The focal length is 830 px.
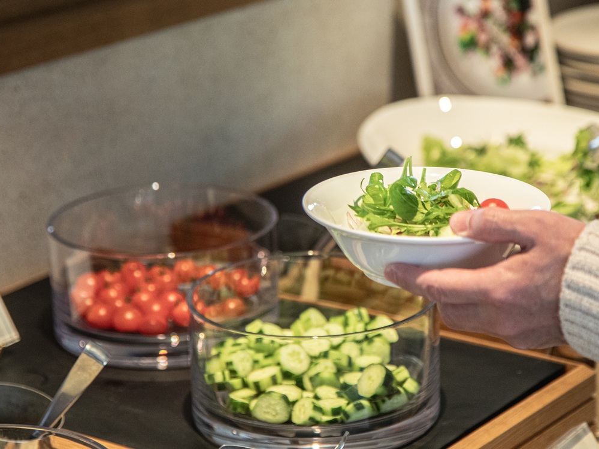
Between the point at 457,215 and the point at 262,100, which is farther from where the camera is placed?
the point at 262,100

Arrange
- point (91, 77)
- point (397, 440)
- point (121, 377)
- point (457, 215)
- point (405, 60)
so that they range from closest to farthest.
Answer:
1. point (457, 215)
2. point (397, 440)
3. point (121, 377)
4. point (91, 77)
5. point (405, 60)

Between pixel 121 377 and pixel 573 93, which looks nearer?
pixel 121 377

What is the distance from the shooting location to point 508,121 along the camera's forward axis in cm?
143

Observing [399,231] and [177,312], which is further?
[177,312]

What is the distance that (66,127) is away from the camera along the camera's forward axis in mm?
1092

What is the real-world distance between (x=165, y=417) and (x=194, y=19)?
61 centimetres

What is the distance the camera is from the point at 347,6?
1.47 meters

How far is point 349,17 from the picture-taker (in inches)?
58.2

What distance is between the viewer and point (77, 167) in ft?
3.68

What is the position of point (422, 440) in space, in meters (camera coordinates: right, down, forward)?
(0.11, 0.19, 0.73)

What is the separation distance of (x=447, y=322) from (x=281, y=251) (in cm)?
51

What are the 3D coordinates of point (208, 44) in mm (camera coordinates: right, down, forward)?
(-137, -271, 1254)

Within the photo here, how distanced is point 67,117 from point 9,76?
98 millimetres

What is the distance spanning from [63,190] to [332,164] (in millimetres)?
536

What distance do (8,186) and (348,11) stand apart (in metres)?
0.70

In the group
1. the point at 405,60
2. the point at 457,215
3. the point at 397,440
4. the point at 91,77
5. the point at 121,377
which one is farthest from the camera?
the point at 405,60

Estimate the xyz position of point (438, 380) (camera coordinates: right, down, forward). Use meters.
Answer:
(0.13, 0.14, 0.76)

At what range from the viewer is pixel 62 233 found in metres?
1.00

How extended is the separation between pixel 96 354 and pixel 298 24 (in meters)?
0.84

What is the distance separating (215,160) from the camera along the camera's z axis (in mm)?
1320

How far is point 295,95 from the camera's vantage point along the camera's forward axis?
141 cm

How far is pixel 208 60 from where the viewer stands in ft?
4.14
